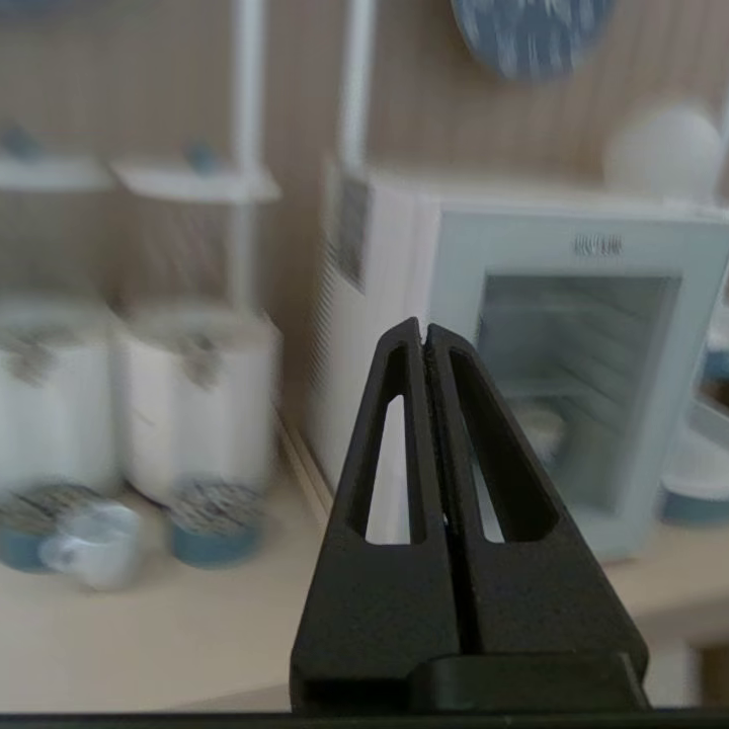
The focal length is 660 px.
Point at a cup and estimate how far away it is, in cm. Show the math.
Pixel: (93, 548)
Endpoints: (60, 524), (139, 562)
Span in pixels = sqrt((139 - 60)^2 + (562 - 524)^2) = 88 px
Real span: about 9.7 cm
Distance = focal length * real span / span in pixels = 660 * 9.7 / 88 = 72.7 cm
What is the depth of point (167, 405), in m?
0.821
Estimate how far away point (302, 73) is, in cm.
99.9
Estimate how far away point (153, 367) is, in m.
0.807
